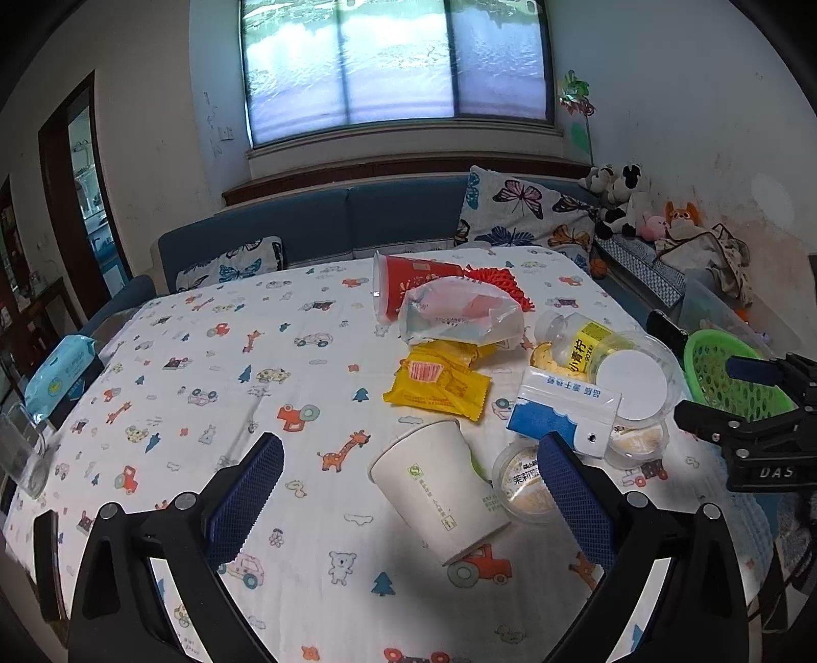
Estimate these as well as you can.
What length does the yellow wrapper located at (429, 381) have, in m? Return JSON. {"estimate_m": 0.087}
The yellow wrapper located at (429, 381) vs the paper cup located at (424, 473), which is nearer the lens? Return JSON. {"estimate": "paper cup"}
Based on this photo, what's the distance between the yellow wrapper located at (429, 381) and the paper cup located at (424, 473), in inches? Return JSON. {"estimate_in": 4.7}
